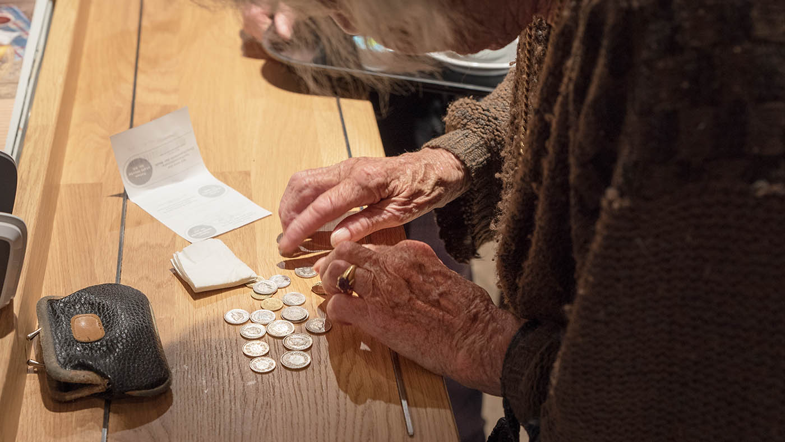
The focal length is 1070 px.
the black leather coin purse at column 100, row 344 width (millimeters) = 103
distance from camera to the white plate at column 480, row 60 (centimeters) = 126.6
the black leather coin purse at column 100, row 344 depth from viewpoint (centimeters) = 80.6
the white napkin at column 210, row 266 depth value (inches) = 36.4
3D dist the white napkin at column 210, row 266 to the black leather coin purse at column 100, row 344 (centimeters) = 14.4
